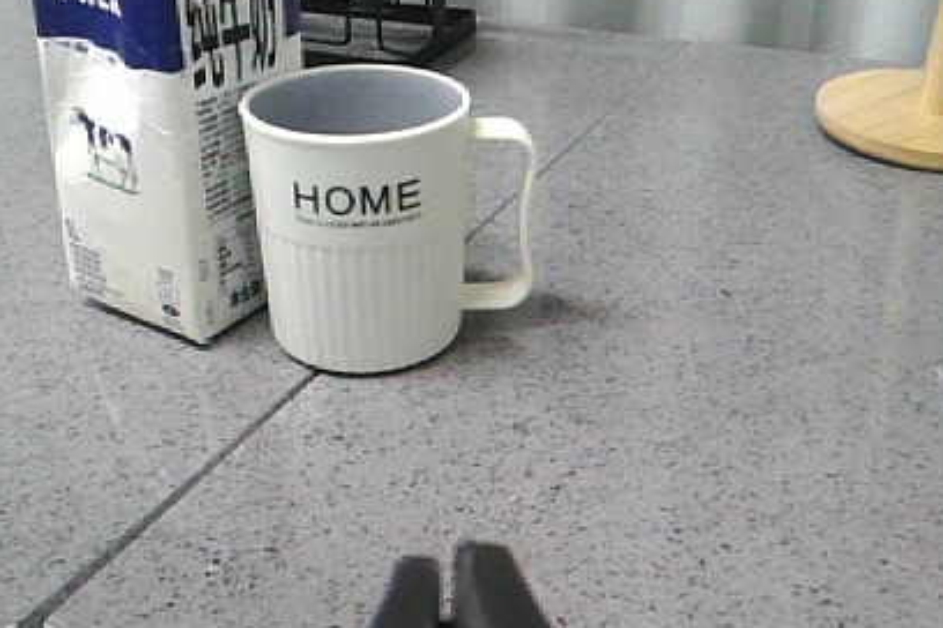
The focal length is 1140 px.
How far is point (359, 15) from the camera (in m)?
0.841
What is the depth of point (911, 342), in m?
0.440
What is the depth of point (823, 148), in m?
0.615
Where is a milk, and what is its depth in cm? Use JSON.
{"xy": [156, 91], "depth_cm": 39.1}
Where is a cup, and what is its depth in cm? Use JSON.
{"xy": [368, 218], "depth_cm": 39.0}
